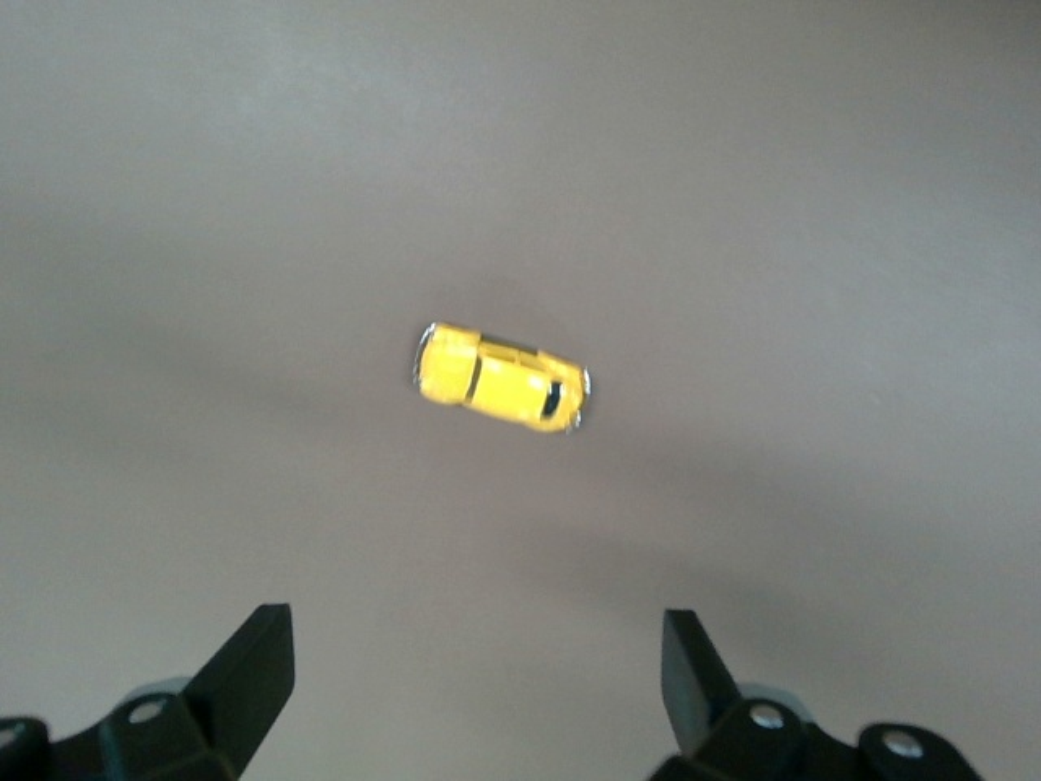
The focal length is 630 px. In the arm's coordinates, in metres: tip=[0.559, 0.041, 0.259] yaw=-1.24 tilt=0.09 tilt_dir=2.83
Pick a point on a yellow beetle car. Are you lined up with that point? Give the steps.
Yellow beetle car: at (508, 381)
Going straight down, the gripper lands at: (522, 419)
Gap right in the image ≈ -0.008 m
Gap up in the image ≈ 0.025 m
Image right, in the arm's axes = (cos(yaw), sin(yaw)) = (cos(-1.24), sin(-1.24)) = (0.325, -0.946)
Image up, in the arm's axes = (-sin(yaw), cos(yaw)) = (0.946, 0.325)
Move = gap right × image right + gap up × image up = -0.008 × (0.325, -0.946) + 0.025 × (0.946, 0.325) = (0.021, 0.016) m
Goal = tip + move = (0.559, 0.041) + (0.021, 0.016) = (0.580, 0.057) m
Distance to move = √(0.021² + 0.016²) = 0.026 m
Lined up (within 0.02 m)? 0.026 ≥ 0.02, so no
